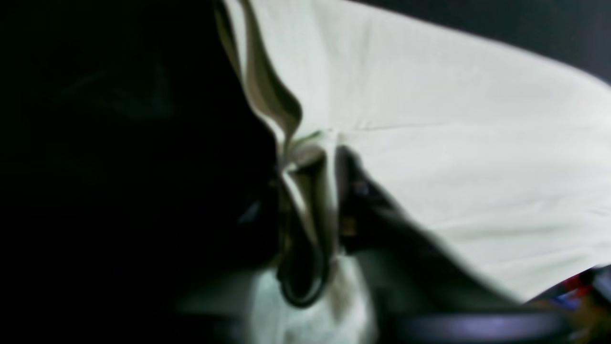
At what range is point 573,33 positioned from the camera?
15.0 cm

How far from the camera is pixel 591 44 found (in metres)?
0.153

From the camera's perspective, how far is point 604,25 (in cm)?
15.2

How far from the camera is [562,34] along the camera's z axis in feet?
0.485

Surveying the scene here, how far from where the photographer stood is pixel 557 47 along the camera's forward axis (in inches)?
5.78

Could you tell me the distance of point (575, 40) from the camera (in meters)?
0.151

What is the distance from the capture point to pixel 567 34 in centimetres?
14.9

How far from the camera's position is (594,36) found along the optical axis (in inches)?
6.01

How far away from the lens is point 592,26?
0.152 metres
